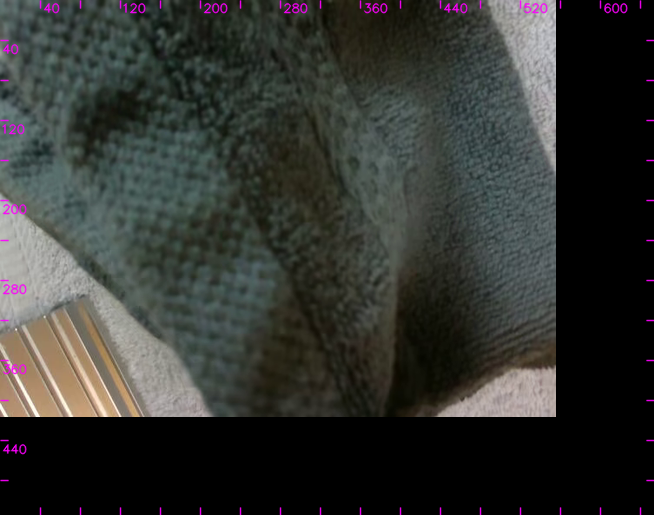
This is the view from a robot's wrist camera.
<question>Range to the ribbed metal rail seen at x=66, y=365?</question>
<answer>Roughly 26.4 cm from the viewpoint.</answer>
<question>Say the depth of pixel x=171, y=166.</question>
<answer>Roughly 10.5 cm from the viewpoint.</answer>
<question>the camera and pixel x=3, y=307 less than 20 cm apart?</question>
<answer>nope</answer>
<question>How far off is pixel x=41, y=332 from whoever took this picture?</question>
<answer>I'd estimate 26.2 cm.</answer>
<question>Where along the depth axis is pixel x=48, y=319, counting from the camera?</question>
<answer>It's roughly 25.9 cm from the lens.</answer>
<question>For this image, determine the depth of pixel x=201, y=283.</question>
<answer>Pixel x=201, y=283 sits about 10.4 cm away.</answer>
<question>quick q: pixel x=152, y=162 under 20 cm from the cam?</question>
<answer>yep</answer>
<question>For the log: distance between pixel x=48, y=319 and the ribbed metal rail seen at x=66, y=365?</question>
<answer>~2.5 cm</answer>
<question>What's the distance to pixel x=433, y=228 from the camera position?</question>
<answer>Around 20.4 cm.</answer>
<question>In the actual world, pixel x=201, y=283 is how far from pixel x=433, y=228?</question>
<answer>They're about 12.4 cm apart.</answer>
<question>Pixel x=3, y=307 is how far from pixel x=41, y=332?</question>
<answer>~2.1 cm</answer>
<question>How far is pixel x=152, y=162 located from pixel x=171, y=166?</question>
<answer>Close to 0.4 cm.</answer>
